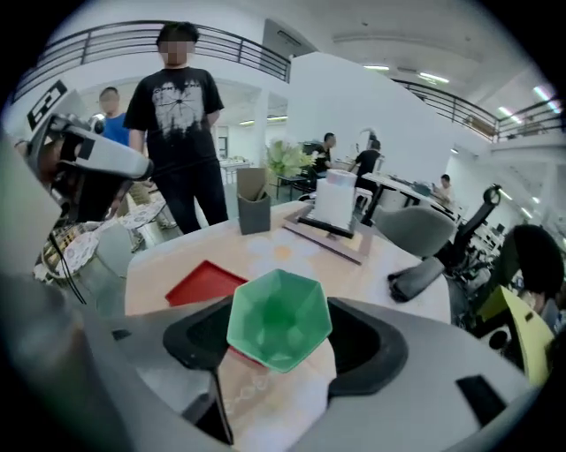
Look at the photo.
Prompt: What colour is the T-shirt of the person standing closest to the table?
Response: It is black with a pale print on the front.

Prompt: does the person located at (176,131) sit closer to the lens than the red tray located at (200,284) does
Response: no

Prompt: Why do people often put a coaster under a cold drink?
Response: A coaster catches the moisture that forms on the glass, so it doesn't leave marks on the table.

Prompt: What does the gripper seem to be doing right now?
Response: It seems to be picking up or placing a cup-like object above the table.

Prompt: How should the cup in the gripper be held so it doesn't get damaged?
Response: Grip it gently on opposite sides with just enough force to stop it slipping, and keep it steady.

